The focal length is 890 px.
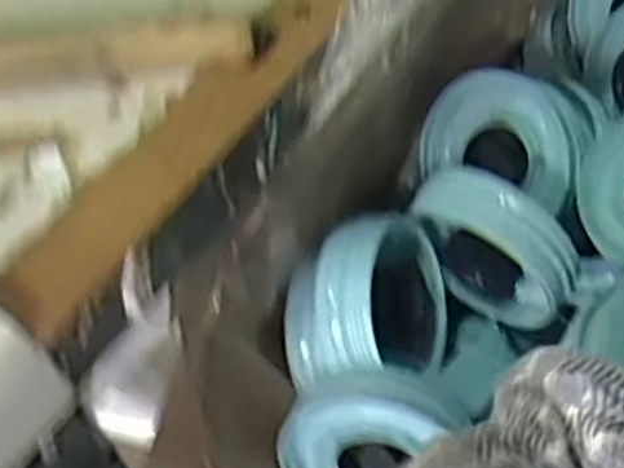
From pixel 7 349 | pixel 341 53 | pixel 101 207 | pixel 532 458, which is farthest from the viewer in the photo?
pixel 341 53

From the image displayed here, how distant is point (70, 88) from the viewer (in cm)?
51.8

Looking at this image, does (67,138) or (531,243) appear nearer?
(67,138)

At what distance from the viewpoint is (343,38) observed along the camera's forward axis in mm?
543

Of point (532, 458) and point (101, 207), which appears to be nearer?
point (532, 458)

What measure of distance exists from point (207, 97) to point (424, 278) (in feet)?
0.85

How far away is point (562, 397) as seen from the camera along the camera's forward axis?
318 mm

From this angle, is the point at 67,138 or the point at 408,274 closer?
the point at 67,138

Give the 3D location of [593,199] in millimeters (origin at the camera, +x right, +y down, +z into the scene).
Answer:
(208, -26, 644)

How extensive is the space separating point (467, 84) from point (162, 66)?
0.858ft

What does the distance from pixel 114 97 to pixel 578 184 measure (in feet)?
1.11

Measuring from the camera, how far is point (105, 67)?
0.51m

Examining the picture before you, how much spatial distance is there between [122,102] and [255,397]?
0.21 metres

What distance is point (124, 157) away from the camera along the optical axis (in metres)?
0.49

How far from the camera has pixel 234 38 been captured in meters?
0.52

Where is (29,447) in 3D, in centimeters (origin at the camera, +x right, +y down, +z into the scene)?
(-12.6, 9.6, 40.8)

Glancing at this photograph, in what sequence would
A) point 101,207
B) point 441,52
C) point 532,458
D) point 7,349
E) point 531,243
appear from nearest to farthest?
point 532,458 < point 7,349 < point 101,207 < point 531,243 < point 441,52

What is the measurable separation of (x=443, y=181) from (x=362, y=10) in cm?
14.4

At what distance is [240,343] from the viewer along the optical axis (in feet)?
1.96

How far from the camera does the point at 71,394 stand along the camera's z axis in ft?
1.38

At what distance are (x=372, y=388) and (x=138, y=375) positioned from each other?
2.297 feet

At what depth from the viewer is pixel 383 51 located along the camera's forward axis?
563 millimetres

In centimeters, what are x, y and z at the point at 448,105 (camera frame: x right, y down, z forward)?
(10.8, -10.0, 69.8)
